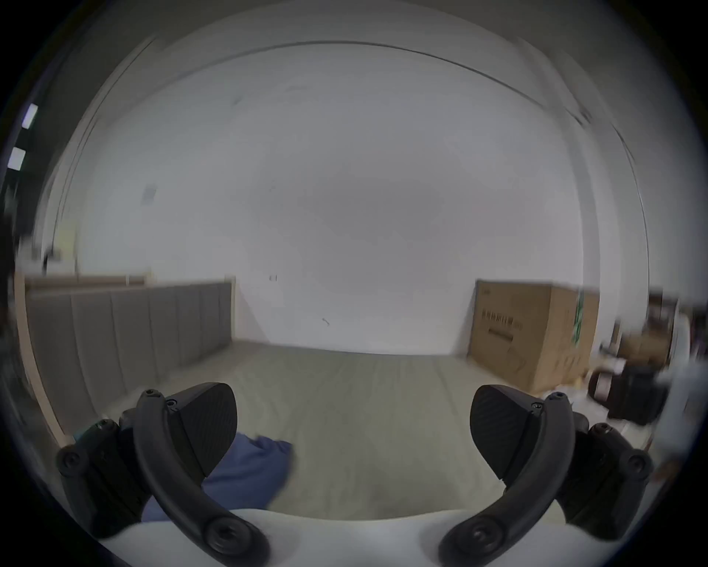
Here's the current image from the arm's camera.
Input: Assess if the spot at pixel column 500, row 157 is at a larger distance from the camera than the spot at pixel column 279, row 424. (yes/no)
Output: yes
Input: Work out how far the spot at pixel column 443, row 418 is from the camera's viewpoint.
Output: 52.6 cm
Input: how far is the spot at pixel column 500, row 157 from the spot at pixel column 489, row 344 in real life
Output: 138.8 cm
